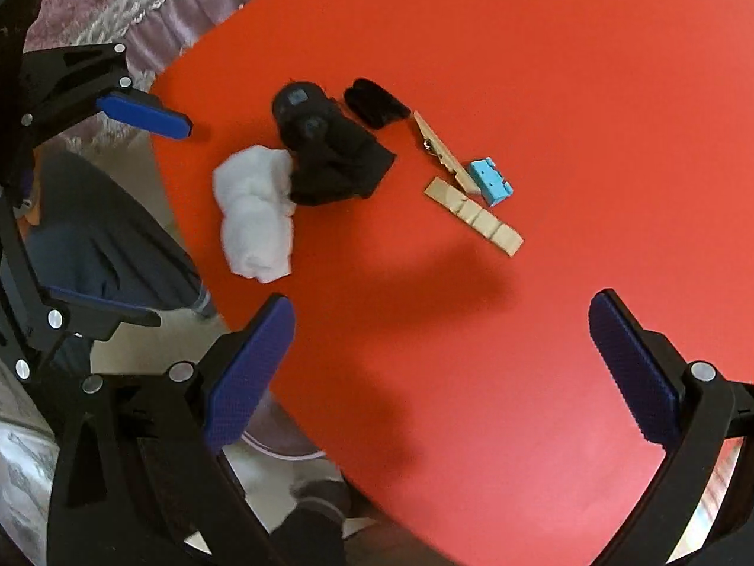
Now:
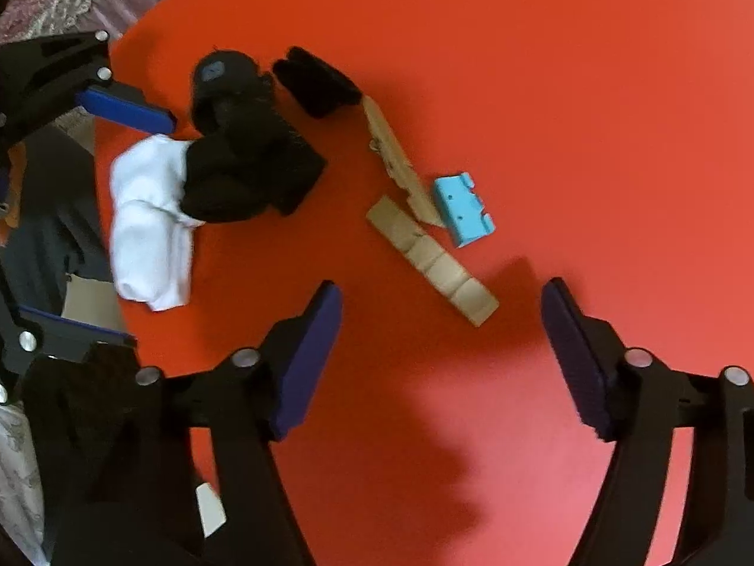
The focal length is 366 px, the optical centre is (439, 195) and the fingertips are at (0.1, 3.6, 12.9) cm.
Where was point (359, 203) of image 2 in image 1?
[419, 183]
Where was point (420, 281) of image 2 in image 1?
[469, 229]
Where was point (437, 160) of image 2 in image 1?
[468, 150]
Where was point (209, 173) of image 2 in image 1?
[321, 169]
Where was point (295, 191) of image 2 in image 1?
[378, 177]
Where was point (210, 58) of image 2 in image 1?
[290, 87]
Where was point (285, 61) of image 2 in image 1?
[352, 89]
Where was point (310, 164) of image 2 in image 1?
[388, 158]
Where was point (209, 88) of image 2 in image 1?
[298, 109]
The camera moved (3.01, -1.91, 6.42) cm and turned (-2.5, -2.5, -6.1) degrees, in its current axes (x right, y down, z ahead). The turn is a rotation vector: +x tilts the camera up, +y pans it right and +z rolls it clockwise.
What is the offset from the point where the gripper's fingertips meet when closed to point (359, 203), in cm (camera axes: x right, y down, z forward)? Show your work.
Same point in image 1: (419, 183)
Lens distortion: small
With the camera's turn undone = (419, 183) rotated by (2.5, 2.5, 6.1) degrees = (437, 166)
Shift in x = 437 - 359 = 78 px
Pixels from centre = 437 - 439 = -2 px
Depth = (focal length * move right - pixels from centre * move ahead) / shift = (366 * 3.01 - (-2) * 6.42) / 78 = (1101.66 - (-12.84)) / 78 = 1114.5 / 78 = 14.3 cm
Right of the camera = (x - centre x) * depth / focal length = (359 - 439) * 14.3 / 366 = -3.1 cm
Down from the camera = (y - centre y) * depth / focal length = (203 - 195) * 14.3 / 366 = 0.3 cm
Offset = (right, down, depth) - fingertips = (-3.1, 0.3, 14.3) - (0.1, 3.6, 12.9) = (-3.2, -3.3, 1.4) cm
Between the fingers? no
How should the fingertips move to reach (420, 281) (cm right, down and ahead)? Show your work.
Same point in image 1: (469, 229)
Lens distortion: small
With the camera's turn undone = (469, 229) rotated by (2.5, 2.5, 6.1) degrees = (482, 217)
Shift in y = 217 - 281 = -64 px
Pixels from centre = 217 - 195 = 22 px
Depth = (focal length * move down - pixels from centre * move ahead) / shift = (366 * (-1.91) - 22 * 6.42) / (-64) = (-699.06 - 141.24) / (-64) = -840.3 / (-64) = 13.1 cm
Right of the camera = (x - centre x) * depth / focal length = (420 - 439) * 13.1 / 366 = -0.7 cm
Down from the camera = (y - centre y) * depth / focal length = (281 - 195) * 13.1 / 366 = 3.1 cm
Offset = (right, down, depth) - fingertips = (-0.7, 3.1, 13.1) - (0.1, 3.6, 12.9) = (-0.8, -0.5, 0.2) cm
Between the fingers? yes
